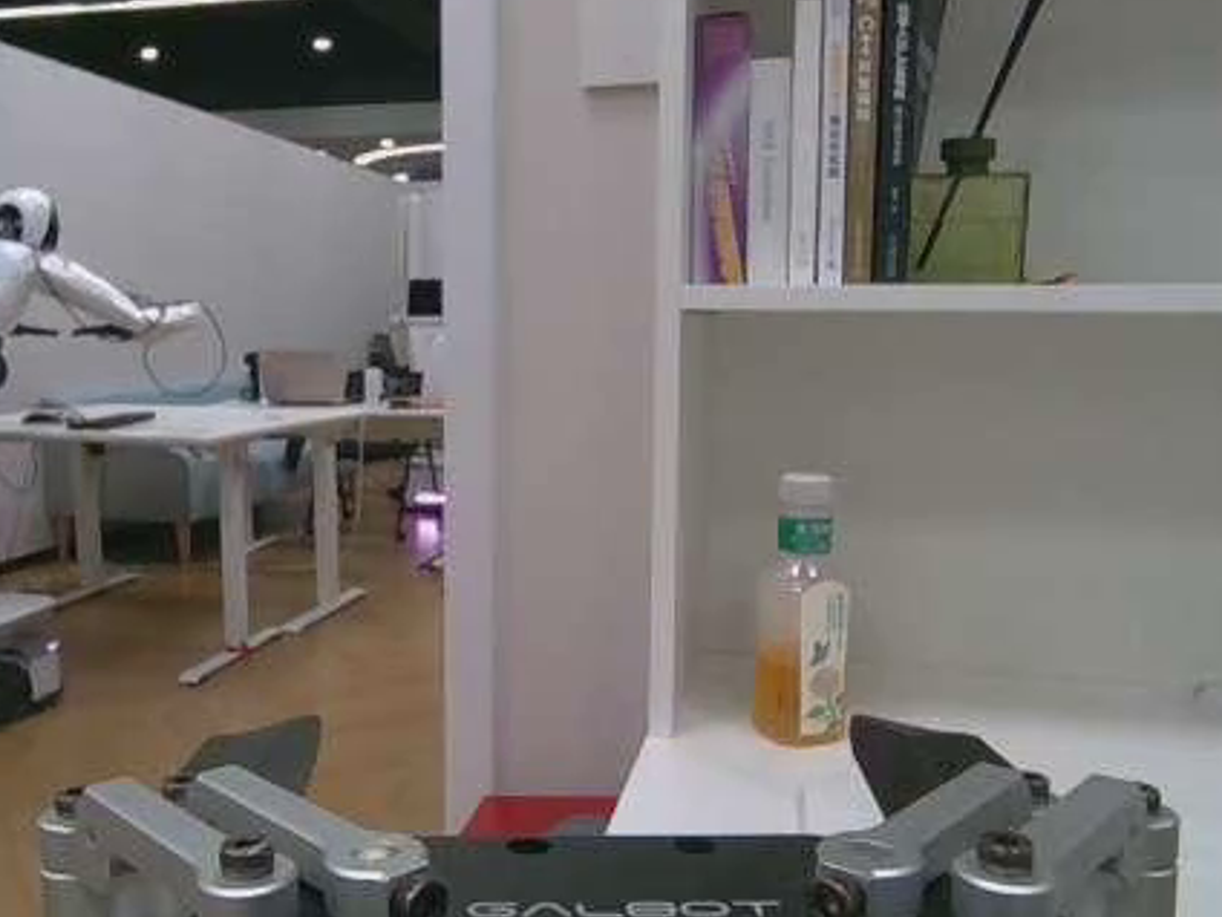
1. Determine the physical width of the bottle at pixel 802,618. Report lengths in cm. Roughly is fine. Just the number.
7
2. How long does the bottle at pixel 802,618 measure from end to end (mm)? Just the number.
206
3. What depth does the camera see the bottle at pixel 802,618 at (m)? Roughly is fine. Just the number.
0.84
